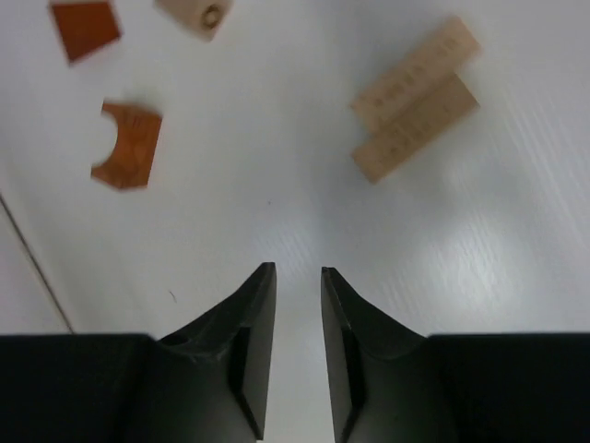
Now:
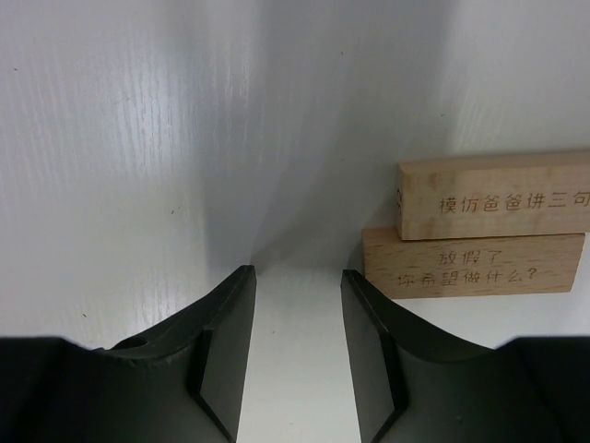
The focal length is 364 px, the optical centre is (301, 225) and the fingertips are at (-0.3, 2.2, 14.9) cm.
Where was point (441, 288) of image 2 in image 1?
[404, 151]
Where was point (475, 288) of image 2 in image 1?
[424, 138]
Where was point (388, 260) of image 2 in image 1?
[369, 153]
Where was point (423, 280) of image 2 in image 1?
[392, 153]
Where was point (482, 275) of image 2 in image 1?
[421, 129]
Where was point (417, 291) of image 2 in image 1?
[393, 161]
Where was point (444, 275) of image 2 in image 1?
[401, 143]
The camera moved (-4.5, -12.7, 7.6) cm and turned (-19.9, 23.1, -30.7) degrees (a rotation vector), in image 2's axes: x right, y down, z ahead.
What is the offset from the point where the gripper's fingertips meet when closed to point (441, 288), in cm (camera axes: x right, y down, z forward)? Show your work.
Match in image 1: (404, 151)
Lens distortion: small
Without the rotation = (404, 151) rotated by (19.9, -23.1, 30.7) degrees = (323, 48)
Shift in y = 48 − 288 = -240 px
Pixels from centre = 48 − 225 = -177 px
Depth = (focal length × move down − pixels from centre × move ahead) ÷ shift = (364 × (-12.7) − (-177) × 7.6) ÷ (-240) = (-4622.8 − (-1345.2)) ÷ (-240) = -3277.6 ÷ (-240) = 13.7 cm
Right of the camera = (x − centre x) × depth ÷ focal length = (441 − 301) × 13.7 ÷ 364 = 5.3 cm
Down from the camera = (y − centre y) × depth ÷ focal length = (288 − 225) × 13.7 ÷ 364 = 2.4 cm
Offset = (right, down, depth) − fingertips = (5.3, 2.4, 13.7) − (-0.3, 2.2, 14.9) = (5.6, 0.2, -1.2) cm
If I closed now, would that point be between the fingertips? no
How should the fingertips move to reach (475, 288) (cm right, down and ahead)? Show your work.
Match in image 1: (424, 138)
Lens distortion: small
Without the rotation = (424, 138) rotated by (19.9, -23.1, 30.7) degrees = (346, 49)
Shift in y = 49 − 288 = -239 px
Pixels from centre = 49 − 225 = -176 px
Depth = (focal length × move down − pixels from centre × move ahead) ÷ shift = (364 × (-12.7) − (-176) × 7.6) ÷ (-239) = (-4622.8 − (-1337.6)) ÷ (-239) = -3285.2 ÷ (-239) = 13.7 cm
Right of the camera = (x − centre x) × depth ÷ focal length = (475 − 301) × 13.7 ÷ 364 = 6.5 cm
Down from the camera = (y − centre y) × depth ÷ focal length = (288 − 225) × 13.7 ÷ 364 = 2.4 cm
Offset = (right, down, depth) − fingertips = (6.5, 2.4, 13.7) − (-0.3, 2.2, 14.9) = (6.8, 0.2, -1.2) cm
If I closed now, would that point be between the fingertips? no
